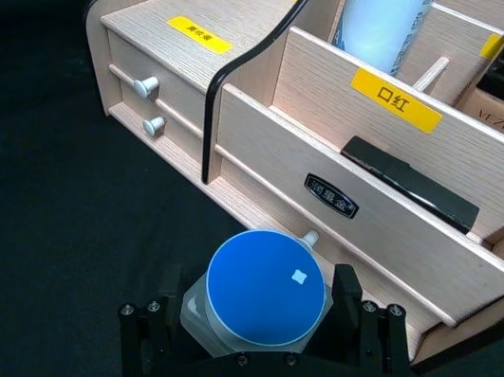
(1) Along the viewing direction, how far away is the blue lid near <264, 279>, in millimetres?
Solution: 170 mm
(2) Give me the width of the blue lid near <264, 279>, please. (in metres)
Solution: 0.053 m
